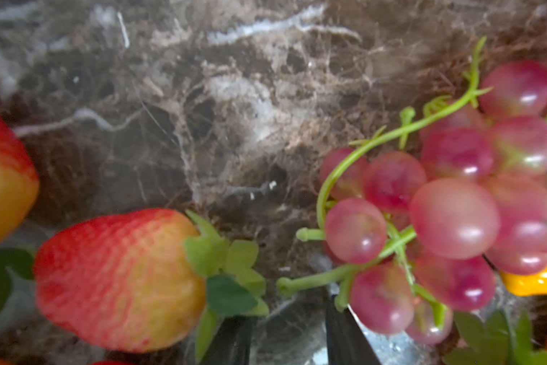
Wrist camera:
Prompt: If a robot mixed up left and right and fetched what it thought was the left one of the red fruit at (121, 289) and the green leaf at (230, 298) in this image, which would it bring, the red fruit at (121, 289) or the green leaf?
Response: The green leaf

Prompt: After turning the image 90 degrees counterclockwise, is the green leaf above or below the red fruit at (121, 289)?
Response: Above

